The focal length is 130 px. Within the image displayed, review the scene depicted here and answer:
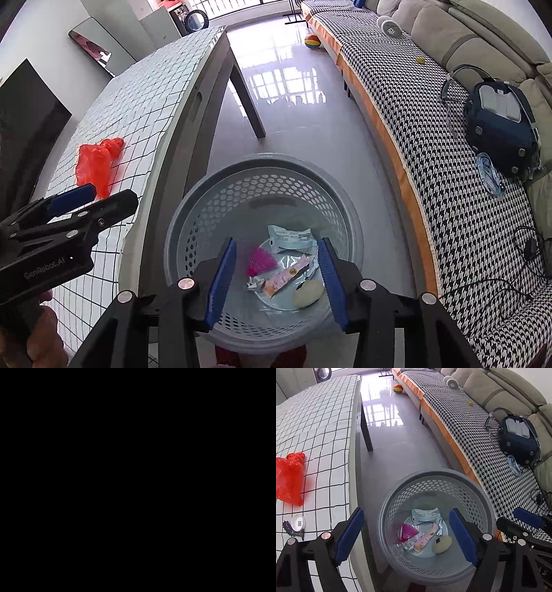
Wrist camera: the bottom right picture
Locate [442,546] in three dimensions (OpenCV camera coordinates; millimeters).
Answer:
(105, 234, 423)

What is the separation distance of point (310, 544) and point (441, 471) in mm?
292

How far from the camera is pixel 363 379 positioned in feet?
7.46

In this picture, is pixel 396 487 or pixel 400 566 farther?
pixel 396 487

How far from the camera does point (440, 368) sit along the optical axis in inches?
58.88

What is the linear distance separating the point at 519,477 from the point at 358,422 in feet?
3.05

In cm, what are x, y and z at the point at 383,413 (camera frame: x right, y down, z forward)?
(-40.2, -88.2, 156.9)

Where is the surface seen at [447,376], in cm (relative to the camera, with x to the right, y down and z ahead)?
(39.0, -113.9, 111.1)

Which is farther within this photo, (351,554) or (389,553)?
(389,553)

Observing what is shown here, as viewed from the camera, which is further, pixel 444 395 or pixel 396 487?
pixel 444 395

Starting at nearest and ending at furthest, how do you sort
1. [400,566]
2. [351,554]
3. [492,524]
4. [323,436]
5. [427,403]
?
[351,554], [400,566], [492,524], [323,436], [427,403]

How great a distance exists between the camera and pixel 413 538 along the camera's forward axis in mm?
461

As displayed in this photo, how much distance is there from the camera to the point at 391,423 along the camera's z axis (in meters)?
1.47

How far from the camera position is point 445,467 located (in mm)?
1209

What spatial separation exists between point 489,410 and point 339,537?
1354 millimetres

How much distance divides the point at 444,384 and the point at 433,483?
142.8cm

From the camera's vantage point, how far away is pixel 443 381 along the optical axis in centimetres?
125.8

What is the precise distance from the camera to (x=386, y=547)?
0.743ft

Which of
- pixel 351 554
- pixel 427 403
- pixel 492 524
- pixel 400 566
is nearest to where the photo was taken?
pixel 351 554

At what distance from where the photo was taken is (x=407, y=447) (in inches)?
50.97

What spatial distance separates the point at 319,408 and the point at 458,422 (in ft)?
2.73

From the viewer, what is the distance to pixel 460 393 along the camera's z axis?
1.13 meters

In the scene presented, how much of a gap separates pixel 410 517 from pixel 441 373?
2.04 metres
